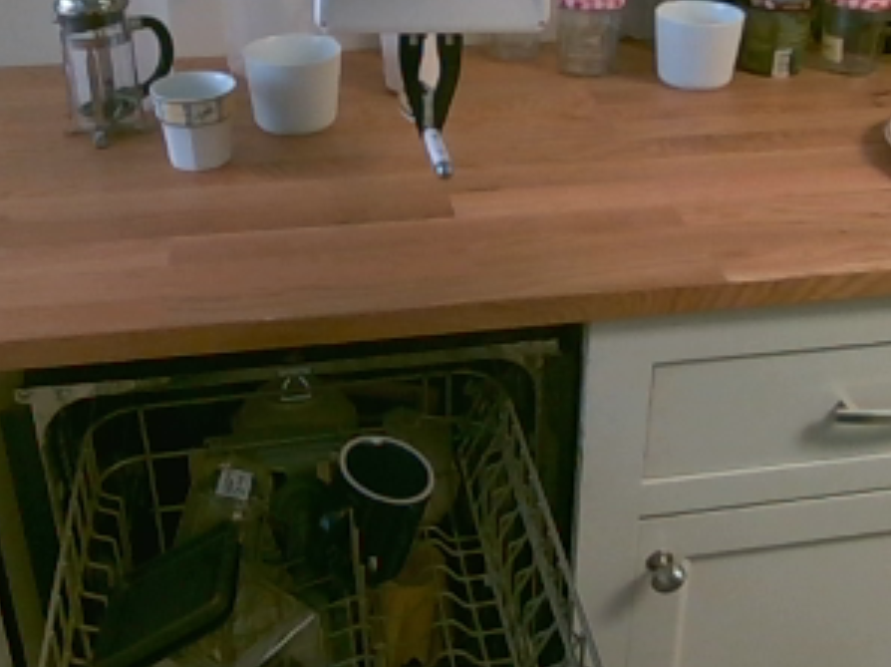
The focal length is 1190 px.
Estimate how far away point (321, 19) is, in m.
1.003
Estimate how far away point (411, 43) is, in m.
1.030
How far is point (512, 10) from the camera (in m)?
1.020
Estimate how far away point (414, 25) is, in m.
1.016
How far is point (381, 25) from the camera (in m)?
1.012
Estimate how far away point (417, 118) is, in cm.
106.1
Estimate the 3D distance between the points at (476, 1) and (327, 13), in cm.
12.7
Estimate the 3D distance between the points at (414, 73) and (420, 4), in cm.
6.5
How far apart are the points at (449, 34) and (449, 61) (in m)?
0.025
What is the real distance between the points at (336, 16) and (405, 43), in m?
0.065
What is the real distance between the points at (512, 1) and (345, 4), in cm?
14.2
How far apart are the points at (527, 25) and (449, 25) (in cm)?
6.8
